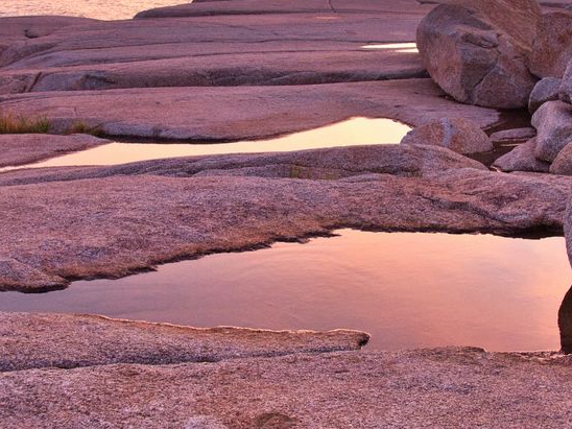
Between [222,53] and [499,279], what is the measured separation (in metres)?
15.6

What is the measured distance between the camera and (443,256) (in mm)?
6457

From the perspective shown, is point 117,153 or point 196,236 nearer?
point 196,236

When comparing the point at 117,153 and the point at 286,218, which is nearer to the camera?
the point at 286,218

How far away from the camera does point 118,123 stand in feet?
41.3

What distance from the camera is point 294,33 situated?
81.2 feet

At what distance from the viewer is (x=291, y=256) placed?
6.47 m

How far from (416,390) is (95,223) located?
11.9 feet

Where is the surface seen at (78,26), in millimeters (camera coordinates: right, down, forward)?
(-6978, -6358, 28743)

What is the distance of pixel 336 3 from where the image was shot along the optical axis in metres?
36.6

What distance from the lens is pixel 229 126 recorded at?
1215 centimetres

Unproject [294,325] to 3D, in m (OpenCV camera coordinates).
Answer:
(0.06, 0.69, 5.36)

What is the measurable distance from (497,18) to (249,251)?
1096cm

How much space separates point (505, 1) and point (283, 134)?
7.21 meters

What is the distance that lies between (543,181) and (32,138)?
6811mm

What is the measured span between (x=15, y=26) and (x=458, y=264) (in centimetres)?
2755

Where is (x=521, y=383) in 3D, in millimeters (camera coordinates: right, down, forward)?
(1167, 838, 4166)

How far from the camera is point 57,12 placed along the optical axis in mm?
57121

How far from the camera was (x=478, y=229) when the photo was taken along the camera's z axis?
6.97 m

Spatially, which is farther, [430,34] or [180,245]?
[430,34]

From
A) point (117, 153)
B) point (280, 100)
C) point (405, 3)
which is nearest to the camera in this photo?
point (117, 153)

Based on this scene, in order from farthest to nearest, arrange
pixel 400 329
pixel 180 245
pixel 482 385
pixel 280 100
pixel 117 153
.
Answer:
pixel 280 100 > pixel 117 153 > pixel 180 245 > pixel 400 329 > pixel 482 385

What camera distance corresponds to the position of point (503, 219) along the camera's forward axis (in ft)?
23.1
